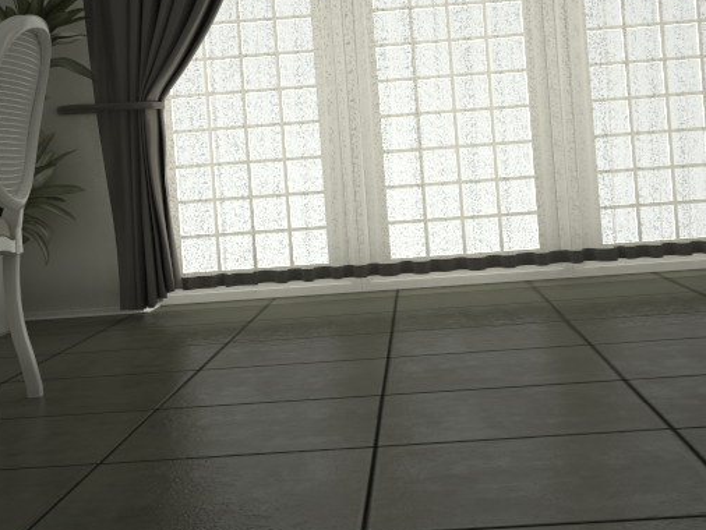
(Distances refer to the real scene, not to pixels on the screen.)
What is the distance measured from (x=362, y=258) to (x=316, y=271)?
0.23 m

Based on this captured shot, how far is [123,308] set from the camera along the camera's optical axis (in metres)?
5.50

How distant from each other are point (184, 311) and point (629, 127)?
2.16 meters

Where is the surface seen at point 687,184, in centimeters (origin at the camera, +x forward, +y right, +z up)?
(543, 147, 35)

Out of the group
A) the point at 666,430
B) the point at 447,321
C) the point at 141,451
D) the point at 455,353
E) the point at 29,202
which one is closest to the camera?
the point at 666,430

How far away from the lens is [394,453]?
254cm

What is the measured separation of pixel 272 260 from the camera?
5.60m

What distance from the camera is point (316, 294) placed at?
5.90m

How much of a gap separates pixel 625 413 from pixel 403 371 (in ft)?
2.94

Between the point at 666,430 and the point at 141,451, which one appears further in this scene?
the point at 141,451

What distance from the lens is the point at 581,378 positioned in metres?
3.22

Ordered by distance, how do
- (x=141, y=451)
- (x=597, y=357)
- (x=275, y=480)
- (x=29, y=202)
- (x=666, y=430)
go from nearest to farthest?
(x=275, y=480) < (x=666, y=430) < (x=141, y=451) < (x=597, y=357) < (x=29, y=202)

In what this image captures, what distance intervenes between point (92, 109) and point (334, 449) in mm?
3229

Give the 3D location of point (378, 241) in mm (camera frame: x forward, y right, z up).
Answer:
(5549, 116, 105)

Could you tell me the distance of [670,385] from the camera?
304 cm

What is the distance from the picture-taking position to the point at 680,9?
5364mm

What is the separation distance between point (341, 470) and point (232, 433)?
0.50m

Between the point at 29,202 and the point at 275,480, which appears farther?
the point at 29,202

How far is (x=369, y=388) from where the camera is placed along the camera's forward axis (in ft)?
10.9

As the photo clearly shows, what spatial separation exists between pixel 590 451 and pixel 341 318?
251 centimetres

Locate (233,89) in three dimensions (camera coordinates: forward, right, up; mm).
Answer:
(5550, -542, 795)

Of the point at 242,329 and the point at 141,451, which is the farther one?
the point at 242,329

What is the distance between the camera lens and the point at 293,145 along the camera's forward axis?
18.3ft
